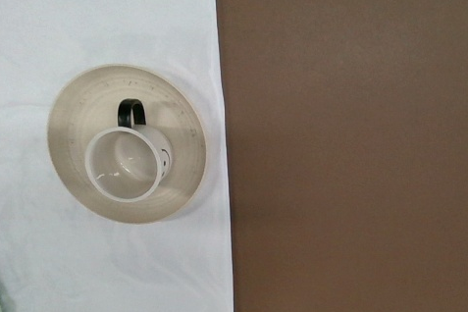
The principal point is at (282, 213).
quick one: x, y, z of the cup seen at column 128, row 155 from the camera in centimeters? axes x right, y down, z forward. (-22.7, -8.5, 55.7)
